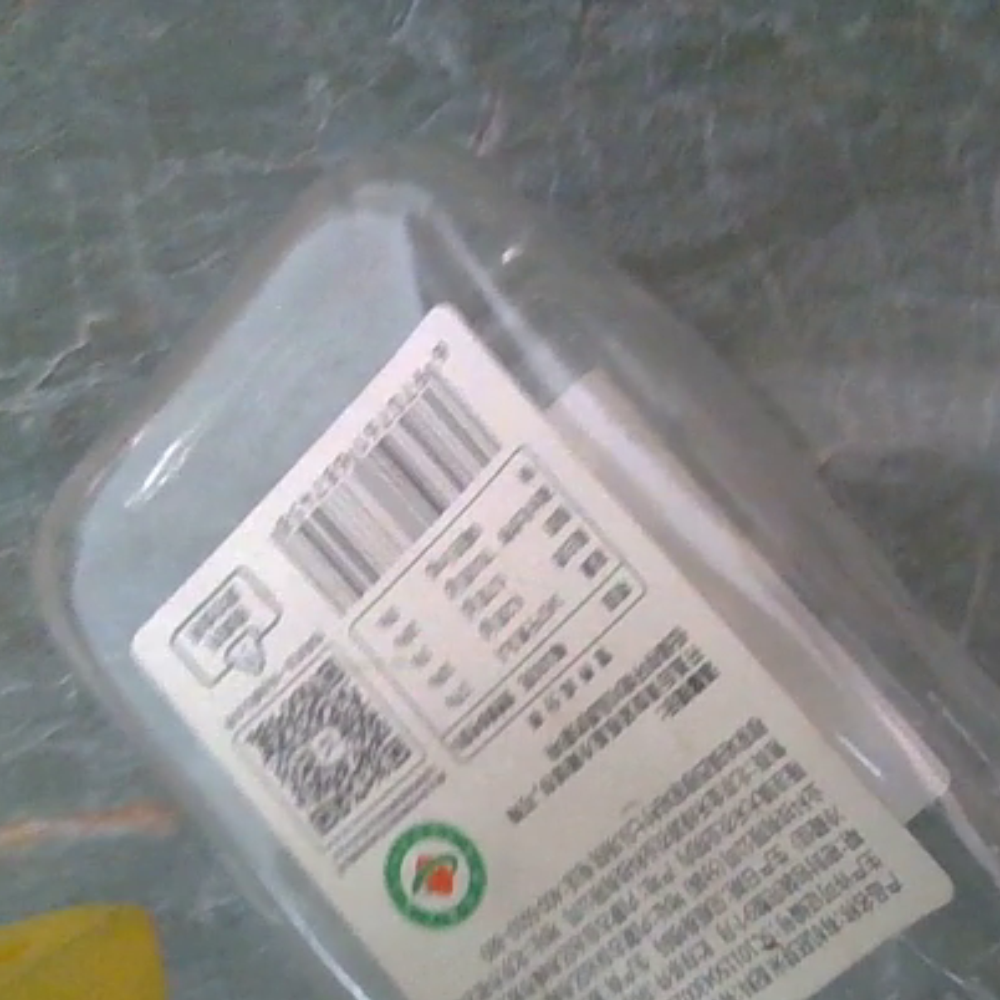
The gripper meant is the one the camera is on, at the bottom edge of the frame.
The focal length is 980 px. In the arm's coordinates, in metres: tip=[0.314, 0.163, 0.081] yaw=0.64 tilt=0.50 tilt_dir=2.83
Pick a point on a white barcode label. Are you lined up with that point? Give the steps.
White barcode label: pixel (608, 856)
Spot straight below the gripper: (681, 905)
Error right in the picture ≈ -0.008 m
Error up in the picture ≈ 0.005 m
Picture right, in the arm's axes = (cos(yaw), sin(yaw)) = (cos(0.64), sin(0.64)) = (0.802, 0.597)
Picture up, in the arm's axes = (-sin(yaw), cos(yaw)) = (-0.597, 0.802)
Move = error right × picture right + error up × picture up = -0.008 × (0.802, 0.597) + 0.005 × (-0.597, 0.802) = (-0.009, -0.001) m
Target = tip + move = (0.314, 0.163) + (-0.009, -0.001) = (0.305, 0.162) m
Length of the move = √((-0.009)² + (-0.001)²) = 0.009 m
Lined up (within 0.02 m)? 0.009 < 0.02, so yes
